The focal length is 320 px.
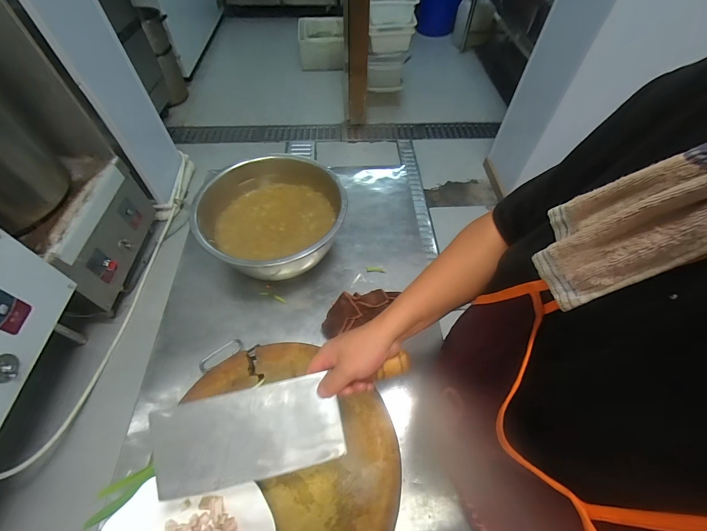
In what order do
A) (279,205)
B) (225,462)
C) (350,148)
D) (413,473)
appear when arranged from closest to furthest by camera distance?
(225,462)
(413,473)
(279,205)
(350,148)

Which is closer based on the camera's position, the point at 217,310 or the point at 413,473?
the point at 413,473

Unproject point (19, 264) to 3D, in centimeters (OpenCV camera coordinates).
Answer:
(-106.8, -0.2, 102.2)

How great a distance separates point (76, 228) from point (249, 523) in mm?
1408

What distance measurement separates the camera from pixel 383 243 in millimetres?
799

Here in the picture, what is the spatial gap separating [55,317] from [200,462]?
1138 mm

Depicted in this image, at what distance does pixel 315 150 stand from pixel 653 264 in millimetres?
2475

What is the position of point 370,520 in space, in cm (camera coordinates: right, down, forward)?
(2.4, 34.7, 43.5)

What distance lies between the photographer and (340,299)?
25.94 inches

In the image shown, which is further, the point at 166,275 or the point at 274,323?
the point at 166,275

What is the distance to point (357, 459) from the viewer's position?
47.5 cm

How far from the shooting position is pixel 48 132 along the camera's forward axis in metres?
1.404

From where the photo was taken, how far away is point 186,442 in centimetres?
39.6

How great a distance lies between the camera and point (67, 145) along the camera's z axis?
4.887ft

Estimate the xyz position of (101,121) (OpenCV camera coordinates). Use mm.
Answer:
(-1272, -727, 1615)

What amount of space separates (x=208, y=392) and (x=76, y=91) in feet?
5.759

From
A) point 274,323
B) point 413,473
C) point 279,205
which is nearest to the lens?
point 413,473

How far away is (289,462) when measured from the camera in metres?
0.406

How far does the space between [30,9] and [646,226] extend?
6.914 ft

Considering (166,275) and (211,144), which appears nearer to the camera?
(166,275)

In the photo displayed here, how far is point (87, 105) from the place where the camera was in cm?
154.4

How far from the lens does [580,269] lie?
21.0cm

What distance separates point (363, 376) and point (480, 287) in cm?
18.3
